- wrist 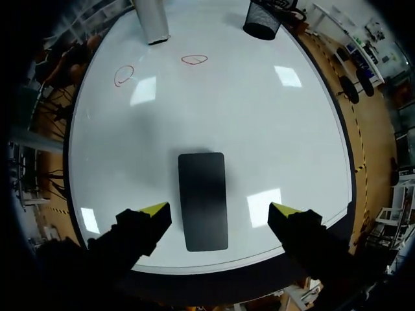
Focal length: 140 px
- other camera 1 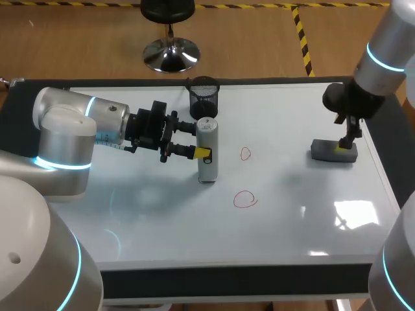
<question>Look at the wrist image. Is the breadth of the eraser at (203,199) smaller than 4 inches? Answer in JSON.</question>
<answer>{"answer": true}</answer>
